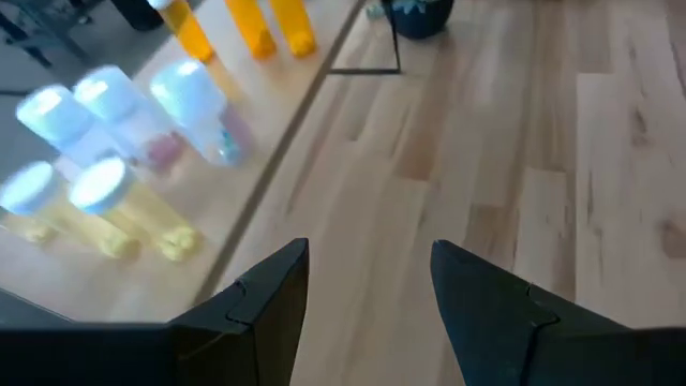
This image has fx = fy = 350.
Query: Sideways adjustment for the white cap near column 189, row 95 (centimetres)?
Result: left 9
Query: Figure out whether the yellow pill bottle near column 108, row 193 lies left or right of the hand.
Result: left
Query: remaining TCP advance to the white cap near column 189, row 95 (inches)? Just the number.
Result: 4
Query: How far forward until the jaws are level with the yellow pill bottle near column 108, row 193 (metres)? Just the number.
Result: 0.04
